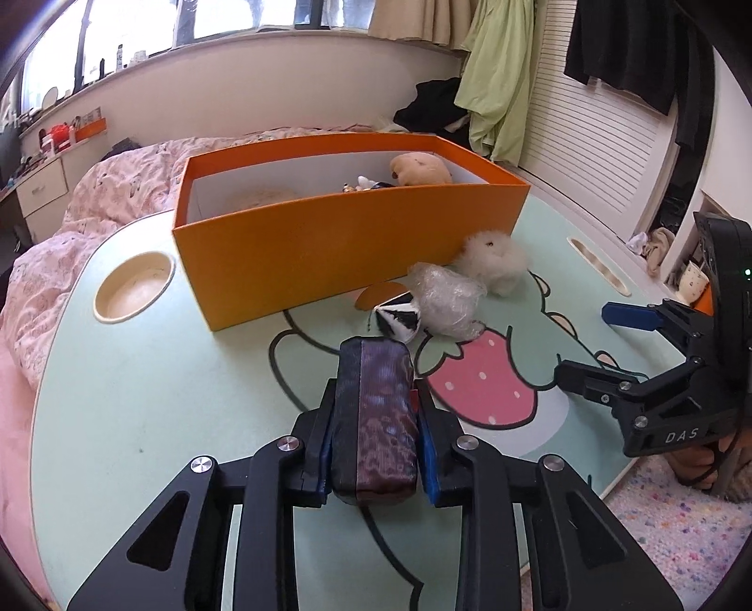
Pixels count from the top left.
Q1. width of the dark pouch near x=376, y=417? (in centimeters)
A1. 2.8 cm.

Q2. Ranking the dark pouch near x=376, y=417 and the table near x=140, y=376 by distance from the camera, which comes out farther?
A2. The table.

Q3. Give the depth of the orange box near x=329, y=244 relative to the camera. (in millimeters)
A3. 136 mm.

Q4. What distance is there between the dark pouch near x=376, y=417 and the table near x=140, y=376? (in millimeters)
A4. 125 mm.

